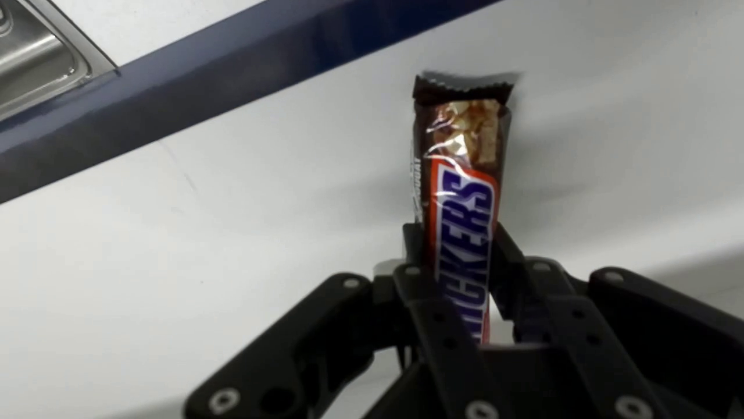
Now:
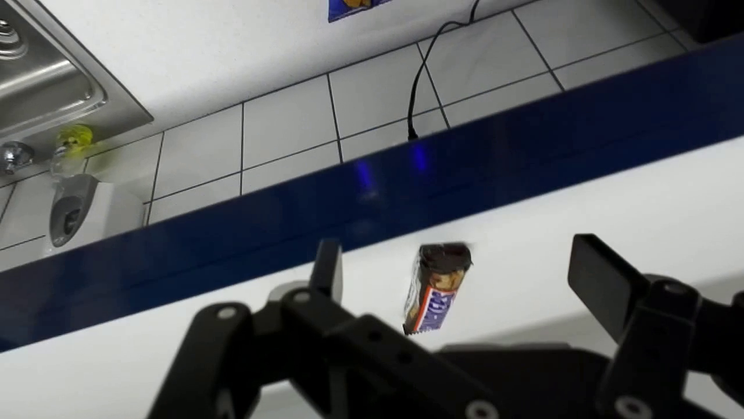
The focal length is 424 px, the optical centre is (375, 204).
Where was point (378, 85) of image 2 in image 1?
hidden
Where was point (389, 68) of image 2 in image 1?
hidden
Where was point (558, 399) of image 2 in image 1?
on the gripper
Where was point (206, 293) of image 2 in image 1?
[30, 195]
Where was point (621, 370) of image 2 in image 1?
on the gripper
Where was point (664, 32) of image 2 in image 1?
out of view
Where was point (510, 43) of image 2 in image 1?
out of view
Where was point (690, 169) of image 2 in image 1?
out of view
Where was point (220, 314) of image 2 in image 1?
on the gripper
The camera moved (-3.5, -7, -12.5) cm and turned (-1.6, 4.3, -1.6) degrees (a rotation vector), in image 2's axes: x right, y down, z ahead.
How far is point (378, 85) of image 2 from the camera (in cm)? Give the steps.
Same point in image 1: hidden, so can't triangulate
Depth by eye: about 86.6 cm
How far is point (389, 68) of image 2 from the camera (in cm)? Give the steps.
Same point in image 1: hidden, so can't triangulate
Depth by eye: about 88.3 cm
